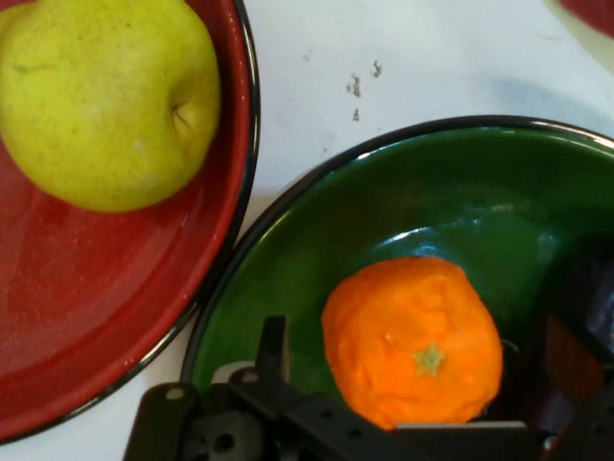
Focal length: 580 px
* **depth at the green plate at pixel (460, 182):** 22.3cm
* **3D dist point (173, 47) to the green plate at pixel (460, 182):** 11.5cm
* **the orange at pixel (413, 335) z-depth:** 18.8cm
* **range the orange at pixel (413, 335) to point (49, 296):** 14.6cm
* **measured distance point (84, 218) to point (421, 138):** 13.7cm
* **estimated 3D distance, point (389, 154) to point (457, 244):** 5.2cm
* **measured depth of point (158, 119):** 18.3cm
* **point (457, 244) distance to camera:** 23.4cm
